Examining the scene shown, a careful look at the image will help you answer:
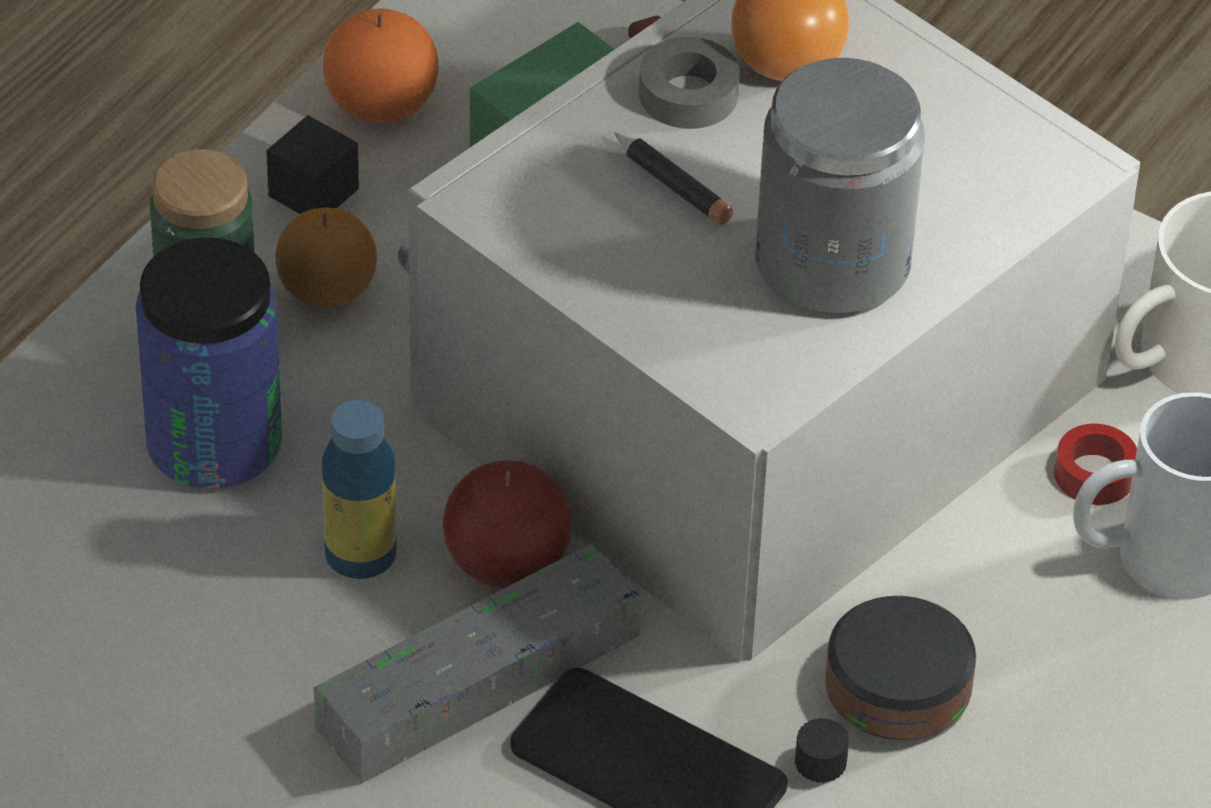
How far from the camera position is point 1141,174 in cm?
396.8

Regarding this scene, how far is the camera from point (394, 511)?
2622 millimetres

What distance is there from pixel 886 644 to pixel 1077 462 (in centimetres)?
21.8

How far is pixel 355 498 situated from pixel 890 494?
0.313 m

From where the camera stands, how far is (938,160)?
2632mm

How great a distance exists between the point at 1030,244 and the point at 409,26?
48.9cm

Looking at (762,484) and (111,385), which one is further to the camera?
(111,385)

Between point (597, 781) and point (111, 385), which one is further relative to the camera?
point (111, 385)

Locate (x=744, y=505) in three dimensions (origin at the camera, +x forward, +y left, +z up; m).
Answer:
(2.509, -0.077, -0.057)

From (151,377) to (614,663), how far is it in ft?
1.046

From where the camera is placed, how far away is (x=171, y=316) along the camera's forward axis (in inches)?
101.78

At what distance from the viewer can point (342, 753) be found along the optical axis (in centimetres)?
254.2

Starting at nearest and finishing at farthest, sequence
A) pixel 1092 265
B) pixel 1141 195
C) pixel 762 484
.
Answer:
pixel 762 484 < pixel 1092 265 < pixel 1141 195

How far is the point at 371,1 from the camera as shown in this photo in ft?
13.440

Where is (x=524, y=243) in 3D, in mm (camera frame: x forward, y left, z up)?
(2577, 46, 92)

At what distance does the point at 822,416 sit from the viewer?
98.39 inches

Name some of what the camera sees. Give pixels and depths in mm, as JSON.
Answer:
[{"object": "box", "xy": [476, 661], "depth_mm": 2550}]

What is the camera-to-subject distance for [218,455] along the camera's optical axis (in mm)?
2656
